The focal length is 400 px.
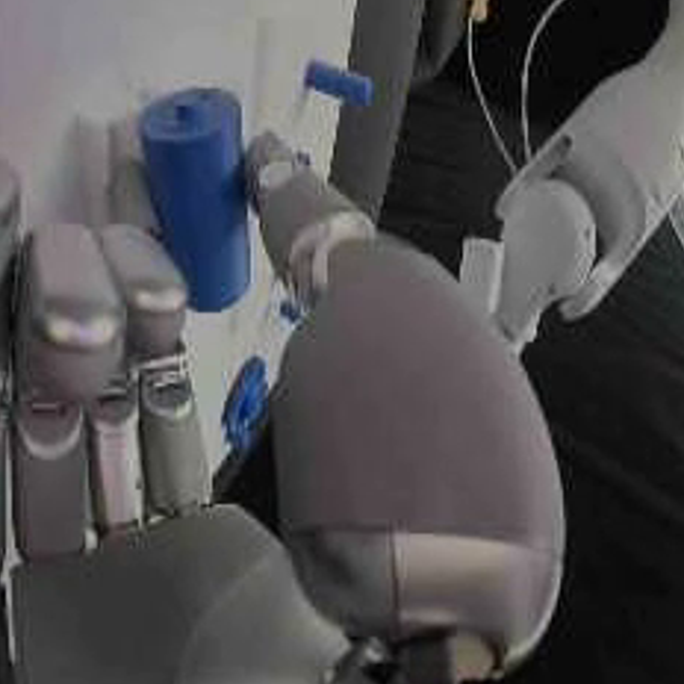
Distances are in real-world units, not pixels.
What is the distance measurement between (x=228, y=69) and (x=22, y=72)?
0.102m

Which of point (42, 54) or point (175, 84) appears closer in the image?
point (42, 54)

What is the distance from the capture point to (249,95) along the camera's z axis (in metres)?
0.180

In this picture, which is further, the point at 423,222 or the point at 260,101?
the point at 423,222

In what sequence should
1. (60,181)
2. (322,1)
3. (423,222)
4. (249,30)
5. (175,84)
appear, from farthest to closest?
1. (423,222)
2. (322,1)
3. (249,30)
4. (175,84)
5. (60,181)

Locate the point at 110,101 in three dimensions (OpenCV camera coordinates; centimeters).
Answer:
(-7.3, -6.3, 10.4)

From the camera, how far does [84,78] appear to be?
90 mm

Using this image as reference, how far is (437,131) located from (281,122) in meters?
2.060

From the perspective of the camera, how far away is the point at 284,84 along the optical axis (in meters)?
0.211

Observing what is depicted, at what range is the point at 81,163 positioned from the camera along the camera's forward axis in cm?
10.2

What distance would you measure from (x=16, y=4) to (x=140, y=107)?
0.058 m

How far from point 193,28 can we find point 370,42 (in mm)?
290

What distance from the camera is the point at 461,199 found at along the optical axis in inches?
67.40

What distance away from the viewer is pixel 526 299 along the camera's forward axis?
311 millimetres

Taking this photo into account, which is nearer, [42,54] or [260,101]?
[42,54]

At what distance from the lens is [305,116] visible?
255mm

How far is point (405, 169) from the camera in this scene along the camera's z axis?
175.6 cm

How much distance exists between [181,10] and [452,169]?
1.895m

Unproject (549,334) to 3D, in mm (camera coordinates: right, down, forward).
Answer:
(730, -4, 1346)

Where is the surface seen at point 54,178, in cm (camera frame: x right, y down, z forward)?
(-8.5, -3.9, 9.4)

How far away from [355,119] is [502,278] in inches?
7.98

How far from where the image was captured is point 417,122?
6.731ft

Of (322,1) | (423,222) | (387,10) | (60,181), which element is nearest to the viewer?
(60,181)
